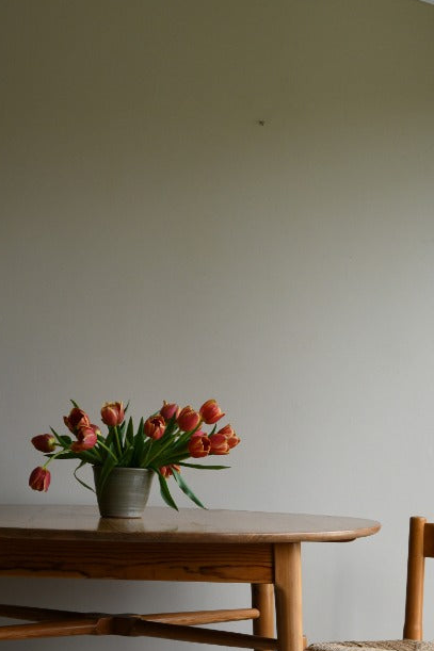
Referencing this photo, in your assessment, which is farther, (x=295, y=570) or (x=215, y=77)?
(x=215, y=77)

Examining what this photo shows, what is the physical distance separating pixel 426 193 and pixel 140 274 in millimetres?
888

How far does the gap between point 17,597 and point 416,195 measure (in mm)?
1648

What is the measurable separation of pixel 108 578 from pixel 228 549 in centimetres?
26

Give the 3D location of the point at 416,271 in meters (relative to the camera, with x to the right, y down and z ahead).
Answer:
(0.59, -0.16, 3.35)

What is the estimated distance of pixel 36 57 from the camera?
3.30 meters

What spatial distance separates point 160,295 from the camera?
10.6ft

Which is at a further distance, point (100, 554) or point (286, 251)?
point (286, 251)

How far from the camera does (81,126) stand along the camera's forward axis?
129 inches

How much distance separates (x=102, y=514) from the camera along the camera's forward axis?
2.57 m

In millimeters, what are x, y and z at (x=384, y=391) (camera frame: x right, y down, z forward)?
(487, 193, 3278)

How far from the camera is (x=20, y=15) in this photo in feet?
10.9

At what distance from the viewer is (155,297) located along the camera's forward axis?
3.24 m

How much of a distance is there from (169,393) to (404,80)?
3.87ft

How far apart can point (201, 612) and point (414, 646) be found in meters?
0.54

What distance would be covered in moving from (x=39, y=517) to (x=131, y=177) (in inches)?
47.7

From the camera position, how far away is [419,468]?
325cm

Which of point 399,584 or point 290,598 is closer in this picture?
point 290,598

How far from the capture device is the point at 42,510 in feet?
8.78

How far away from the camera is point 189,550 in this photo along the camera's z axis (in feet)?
7.77

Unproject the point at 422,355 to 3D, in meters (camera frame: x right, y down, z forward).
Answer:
(0.60, 0.09, 3.31)
